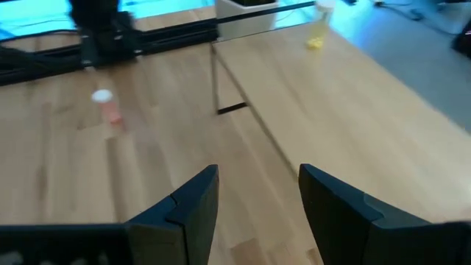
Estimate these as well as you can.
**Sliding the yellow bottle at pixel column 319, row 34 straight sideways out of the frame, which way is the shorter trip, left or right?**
right

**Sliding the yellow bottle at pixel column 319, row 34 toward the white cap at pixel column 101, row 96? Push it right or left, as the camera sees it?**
left

